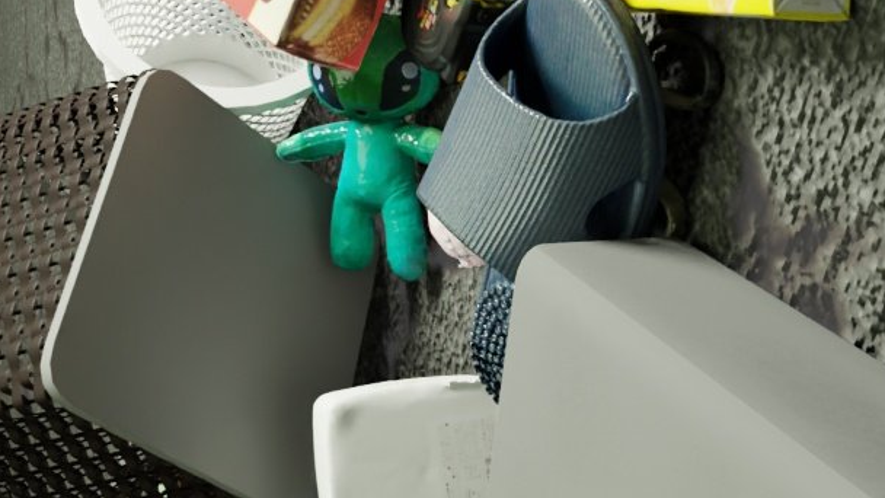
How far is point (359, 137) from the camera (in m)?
0.80
